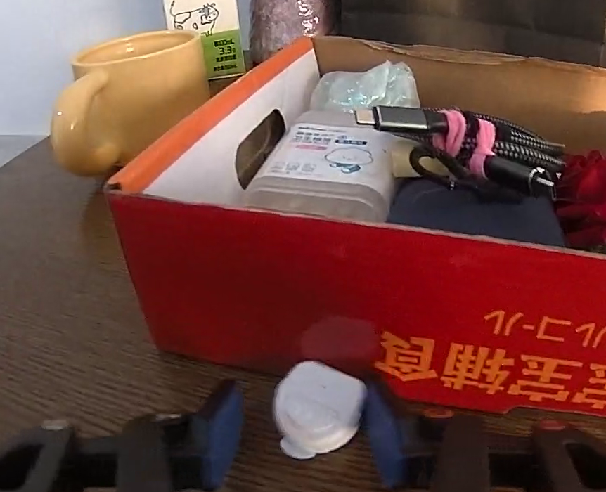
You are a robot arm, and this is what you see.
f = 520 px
- Checking: how far is the point at column 443, row 275 from my camera right now? I need it in inches. Digits only.
= 5.2
- From where this photo was taken, how far away is the point at column 454, row 311? I need it in inches. Digits only.
= 5.4
- What's the depth to the point at column 205, row 36? I need it in inches. Digits only.
= 18.9
- How far into the scene is the point at column 94, row 153, counting from the camera? I need it in inches. Digits only.
= 11.9
